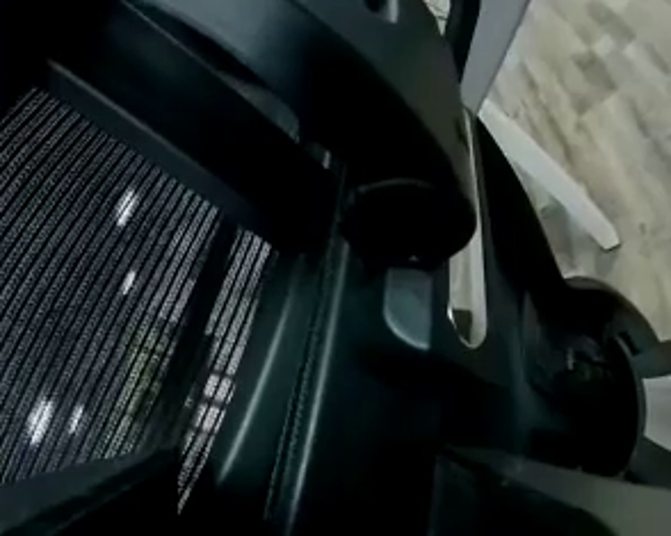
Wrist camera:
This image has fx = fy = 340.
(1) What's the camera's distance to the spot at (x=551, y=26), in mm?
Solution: 1780 millimeters
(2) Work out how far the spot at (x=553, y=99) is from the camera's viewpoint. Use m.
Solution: 1.656 meters
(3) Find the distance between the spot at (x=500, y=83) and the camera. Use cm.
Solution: 212.2 centimeters
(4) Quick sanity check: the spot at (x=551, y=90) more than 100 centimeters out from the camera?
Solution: Yes
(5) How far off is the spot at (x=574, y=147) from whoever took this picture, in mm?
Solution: 1455 millimeters
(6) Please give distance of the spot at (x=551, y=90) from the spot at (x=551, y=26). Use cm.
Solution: 57.6 centimeters
